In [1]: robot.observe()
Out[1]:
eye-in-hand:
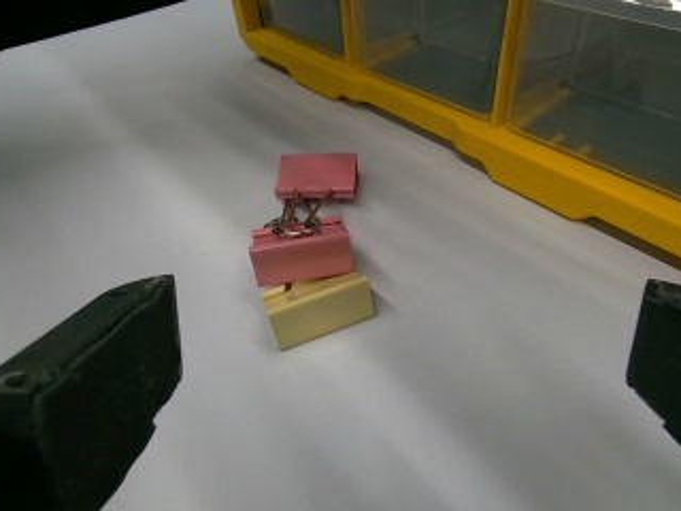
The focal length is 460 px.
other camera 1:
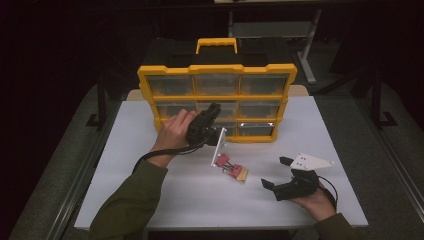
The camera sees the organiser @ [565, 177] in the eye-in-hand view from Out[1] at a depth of 212 mm.
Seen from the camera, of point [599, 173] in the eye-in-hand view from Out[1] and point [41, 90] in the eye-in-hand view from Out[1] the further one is point [41, 90] in the eye-in-hand view from Out[1].
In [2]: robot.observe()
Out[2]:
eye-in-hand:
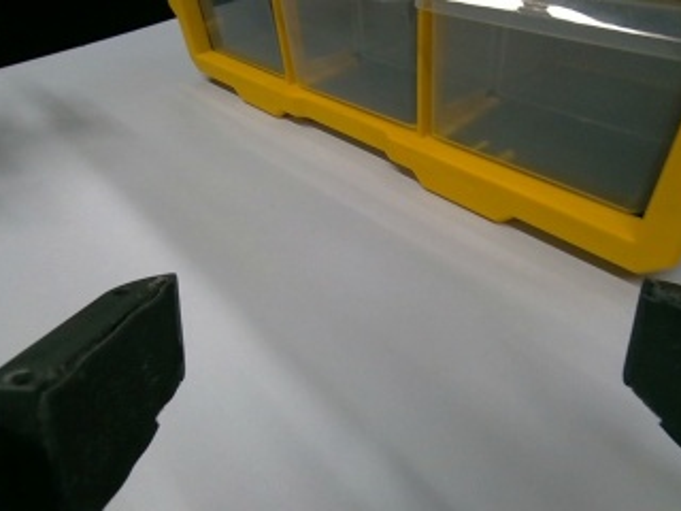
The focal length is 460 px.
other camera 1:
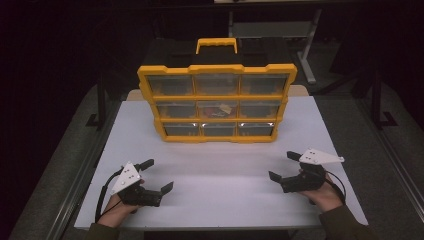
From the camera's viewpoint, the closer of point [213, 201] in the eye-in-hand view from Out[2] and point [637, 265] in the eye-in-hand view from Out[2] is point [637, 265] in the eye-in-hand view from Out[2].
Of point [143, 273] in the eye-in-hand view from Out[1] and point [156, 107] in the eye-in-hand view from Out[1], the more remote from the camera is point [156, 107] in the eye-in-hand view from Out[1].
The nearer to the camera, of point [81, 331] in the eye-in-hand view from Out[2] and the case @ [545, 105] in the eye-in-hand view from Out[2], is point [81, 331] in the eye-in-hand view from Out[2].
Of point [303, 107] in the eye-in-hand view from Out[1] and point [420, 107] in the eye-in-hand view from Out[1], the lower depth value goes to point [420, 107] in the eye-in-hand view from Out[1].
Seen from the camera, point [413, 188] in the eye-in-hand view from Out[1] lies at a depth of 253 mm.
